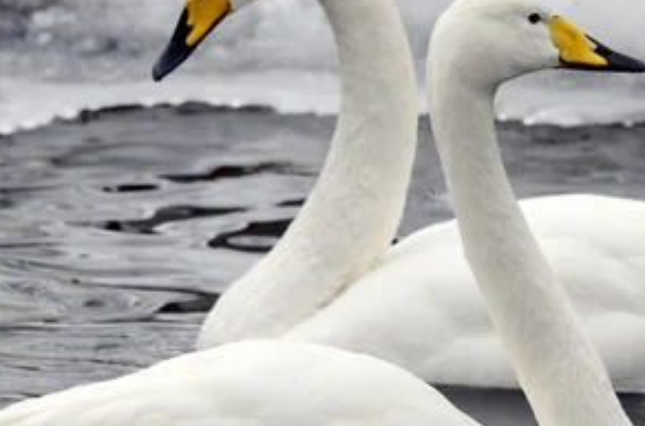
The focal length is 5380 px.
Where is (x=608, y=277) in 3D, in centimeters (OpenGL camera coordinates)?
(83, -19, -1566)

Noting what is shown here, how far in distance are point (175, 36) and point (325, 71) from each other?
7.06 m

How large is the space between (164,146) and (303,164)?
37.1 inches

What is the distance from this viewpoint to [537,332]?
13.1m

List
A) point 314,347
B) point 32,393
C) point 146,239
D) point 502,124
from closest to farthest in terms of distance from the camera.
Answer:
point 314,347 → point 32,393 → point 146,239 → point 502,124

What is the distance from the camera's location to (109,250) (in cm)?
1846

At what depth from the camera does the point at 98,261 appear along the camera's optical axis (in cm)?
1812

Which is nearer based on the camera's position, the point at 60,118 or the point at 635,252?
the point at 635,252

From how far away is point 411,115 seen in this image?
55.7 feet

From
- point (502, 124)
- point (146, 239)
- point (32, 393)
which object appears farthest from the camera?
point (502, 124)

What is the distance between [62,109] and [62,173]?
2.15 metres

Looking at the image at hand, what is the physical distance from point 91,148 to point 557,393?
919cm

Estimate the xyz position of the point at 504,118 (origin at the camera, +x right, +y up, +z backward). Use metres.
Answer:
(0.77, 0.40, -22.71)

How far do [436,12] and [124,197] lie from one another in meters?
3.40

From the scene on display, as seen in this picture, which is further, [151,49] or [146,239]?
[151,49]

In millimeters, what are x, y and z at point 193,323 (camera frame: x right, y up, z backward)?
(-401, -343, -16694)

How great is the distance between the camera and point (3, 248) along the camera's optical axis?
1853 centimetres

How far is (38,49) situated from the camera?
23925mm

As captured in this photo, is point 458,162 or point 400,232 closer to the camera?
point 458,162

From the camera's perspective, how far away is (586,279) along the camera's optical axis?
51.3 ft

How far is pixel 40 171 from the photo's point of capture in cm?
2105

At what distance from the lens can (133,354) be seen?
15.8 metres

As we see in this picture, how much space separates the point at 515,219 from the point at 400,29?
3746 millimetres
